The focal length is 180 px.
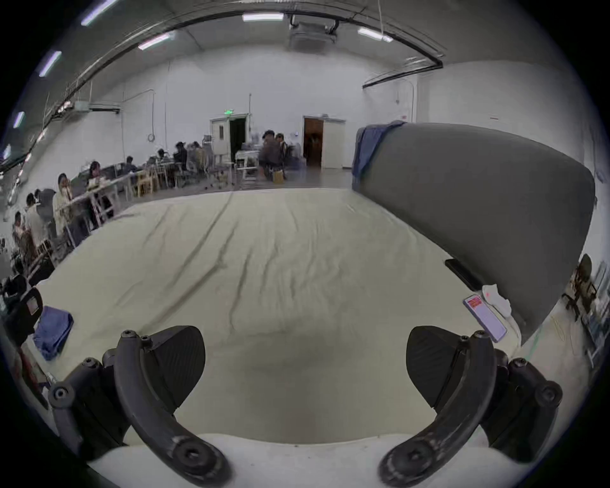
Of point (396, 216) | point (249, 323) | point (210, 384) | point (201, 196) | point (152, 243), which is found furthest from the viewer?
point (201, 196)

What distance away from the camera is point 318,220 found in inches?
31.09

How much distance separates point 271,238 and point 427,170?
717mm

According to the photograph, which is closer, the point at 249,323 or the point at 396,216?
the point at 249,323

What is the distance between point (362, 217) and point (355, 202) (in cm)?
25.9

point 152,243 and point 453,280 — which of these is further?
point 152,243

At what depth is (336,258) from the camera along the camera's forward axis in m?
0.545

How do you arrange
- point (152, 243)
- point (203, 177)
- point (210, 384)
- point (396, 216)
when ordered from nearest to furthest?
point (210, 384), point (152, 243), point (396, 216), point (203, 177)

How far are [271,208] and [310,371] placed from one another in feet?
2.598

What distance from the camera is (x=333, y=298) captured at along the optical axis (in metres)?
0.402

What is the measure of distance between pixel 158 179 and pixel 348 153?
6900 millimetres

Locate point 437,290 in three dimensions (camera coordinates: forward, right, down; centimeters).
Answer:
(41.1, 37.3, 13.0)

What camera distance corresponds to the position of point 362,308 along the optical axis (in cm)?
37.5

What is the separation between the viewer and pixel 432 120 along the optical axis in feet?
15.975

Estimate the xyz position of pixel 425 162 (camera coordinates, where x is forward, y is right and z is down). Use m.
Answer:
(0.621, 0.527, -0.355)

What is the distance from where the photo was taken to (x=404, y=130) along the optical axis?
0.697 metres

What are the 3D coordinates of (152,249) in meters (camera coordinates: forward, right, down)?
(0.537, -0.593, 0.019)

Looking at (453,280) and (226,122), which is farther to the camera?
(226,122)

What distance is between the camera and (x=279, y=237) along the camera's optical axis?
650 mm

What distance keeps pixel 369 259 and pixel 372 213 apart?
0.454m

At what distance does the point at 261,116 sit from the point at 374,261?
7056 mm

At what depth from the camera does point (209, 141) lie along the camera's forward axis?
125.63 inches

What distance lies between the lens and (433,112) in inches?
182.67
